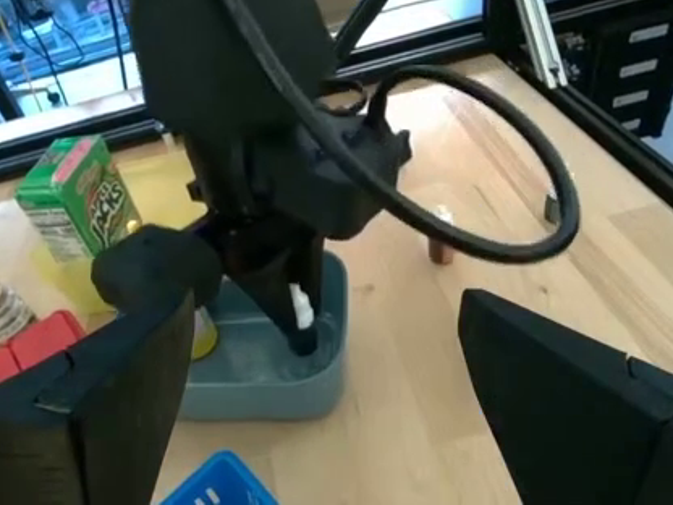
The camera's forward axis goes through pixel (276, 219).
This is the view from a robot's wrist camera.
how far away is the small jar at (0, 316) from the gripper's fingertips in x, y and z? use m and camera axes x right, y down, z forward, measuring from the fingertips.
(-0.221, 0.055, 0.289)
